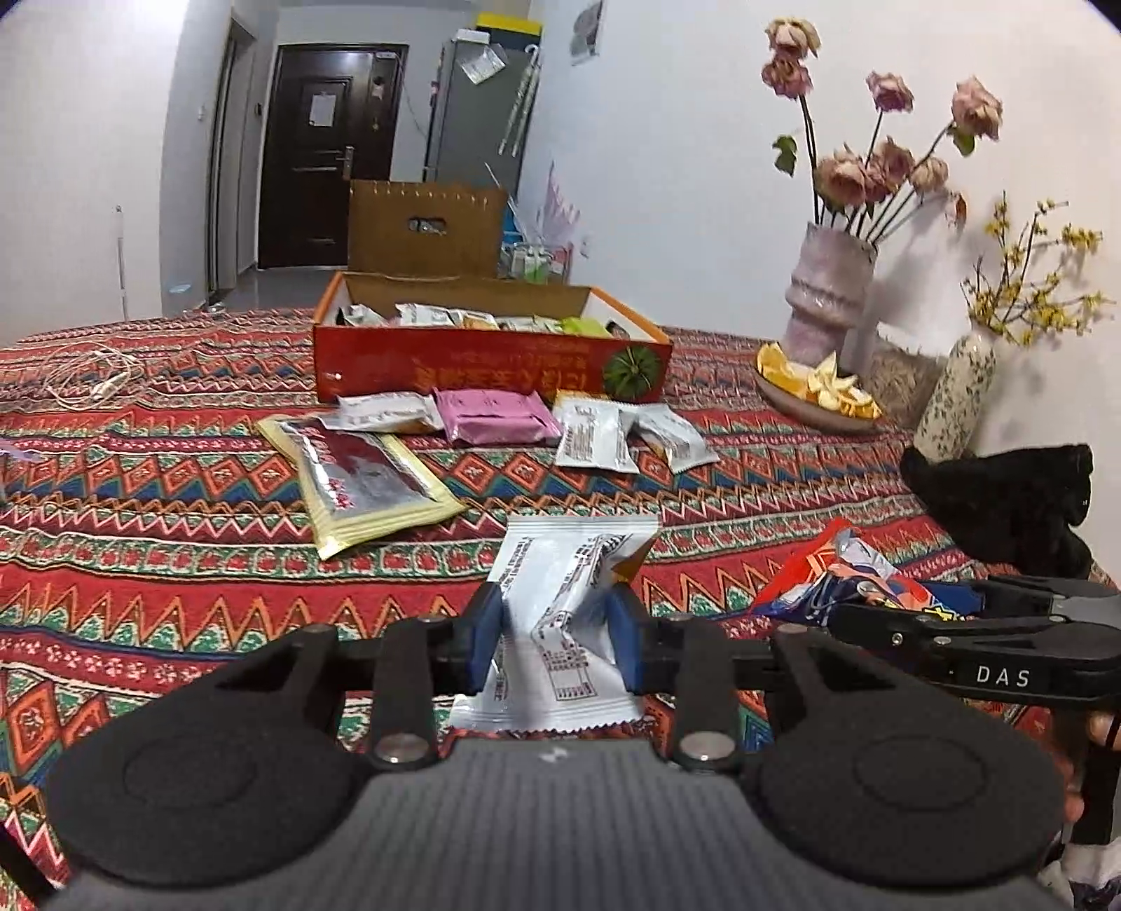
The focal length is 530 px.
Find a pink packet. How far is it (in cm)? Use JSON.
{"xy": [476, 415], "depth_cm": 39.1}
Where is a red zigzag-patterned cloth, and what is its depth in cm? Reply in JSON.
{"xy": [157, 551], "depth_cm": 23.1}
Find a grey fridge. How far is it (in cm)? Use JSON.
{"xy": [469, 115], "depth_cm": 246.5}
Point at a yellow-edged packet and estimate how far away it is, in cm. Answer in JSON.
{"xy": [363, 488], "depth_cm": 30.4}
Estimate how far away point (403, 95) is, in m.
3.530
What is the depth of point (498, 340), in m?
0.428
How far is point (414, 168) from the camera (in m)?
3.964
